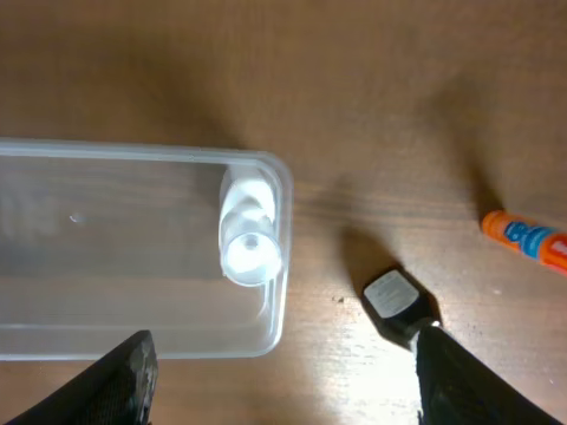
* **foreground pick, pixel (134, 176) vs pixel (134, 353):** Pixel (134, 353)
* **shallower of pixel (430, 305) and pixel (277, 371):** Pixel (430, 305)
* **pixel (201, 66) z-depth:** 298 mm
